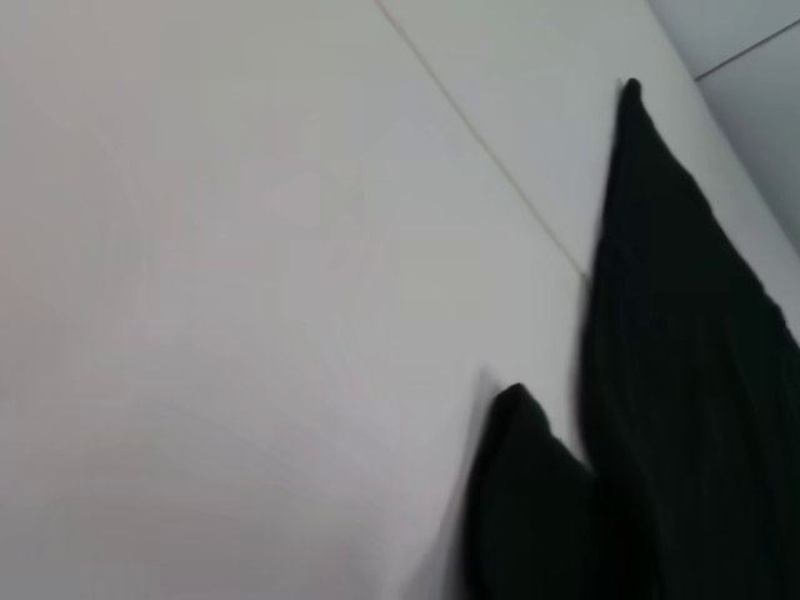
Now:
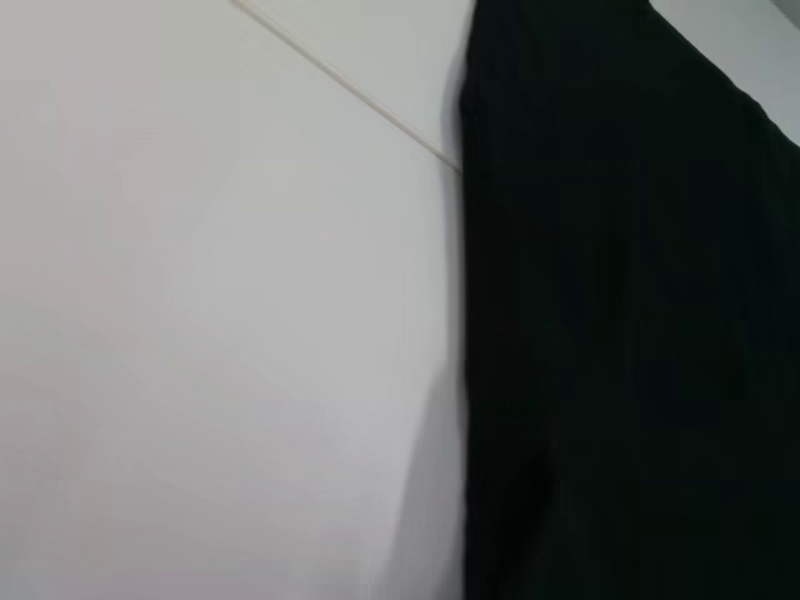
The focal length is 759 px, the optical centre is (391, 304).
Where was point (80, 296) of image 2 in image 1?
[399, 303]
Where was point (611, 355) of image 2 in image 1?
[688, 463]
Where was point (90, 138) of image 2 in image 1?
[402, 195]
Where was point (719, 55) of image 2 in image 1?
[744, 256]
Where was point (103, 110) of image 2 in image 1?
[408, 178]
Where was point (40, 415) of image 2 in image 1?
[383, 377]
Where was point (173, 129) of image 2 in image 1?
[441, 203]
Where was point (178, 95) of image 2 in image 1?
[443, 180]
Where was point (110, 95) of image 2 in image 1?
[411, 169]
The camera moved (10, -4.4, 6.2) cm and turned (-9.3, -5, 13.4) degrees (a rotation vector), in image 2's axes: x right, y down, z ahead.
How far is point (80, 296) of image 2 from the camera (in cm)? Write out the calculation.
Same point in image 1: (399, 303)
Lens distortion: small
Corrected for the turn = (399, 303) rotated by (9.3, 5, -13.4) degrees = (451, 170)
Parallax in x = 451 - 80 = 371 px
Pixels from centre = 451 - 391 = 60 px
Depth = (focal length * move right - pixels from centre * move ahead) / parallax = (759 * 10 - 60 * 6.2) / 371 = (7590 - 372) / 371 = 7218 / 371 = 19.5 cm
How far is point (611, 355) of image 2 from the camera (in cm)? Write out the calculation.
Same point in image 1: (688, 463)
Lens distortion: small
Corrected for the turn = (688, 463) rotated by (9.3, 5, -13.4) degrees = (778, 260)
Parallax in x = 778 - 611 = 167 px
Pixels from centre = 778 - 391 = 387 px
Depth = (focal length * move right - pixels from centre * move ahead) / parallax = (759 * 10 - 387 * 6.2) / 167 = (7590 - 2399.4) / 167 = 5190.6 / 167 = 31.1 cm
